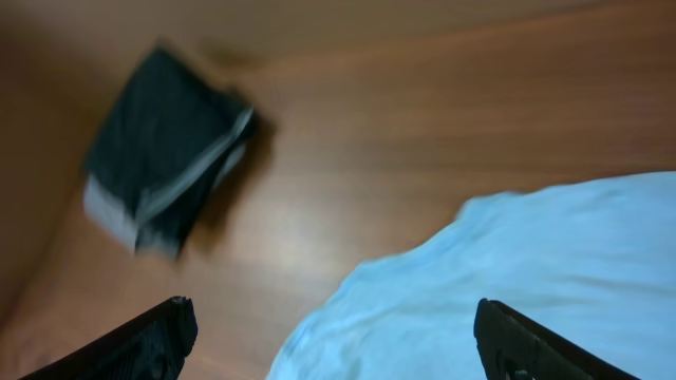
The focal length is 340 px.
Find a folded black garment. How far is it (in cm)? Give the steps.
Pixel: (168, 158)
Edges: (112, 233), (206, 84)
Apparent size = √((206 - 112)² + (233 - 84)²) = 176 px
Actual size ≈ 28.4 cm
Depth = focal length × actual size / apparent size = 340 × 28.4 / 176 = 54.9 cm
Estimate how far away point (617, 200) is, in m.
0.34
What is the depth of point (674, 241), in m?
0.30
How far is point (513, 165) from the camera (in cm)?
39.2
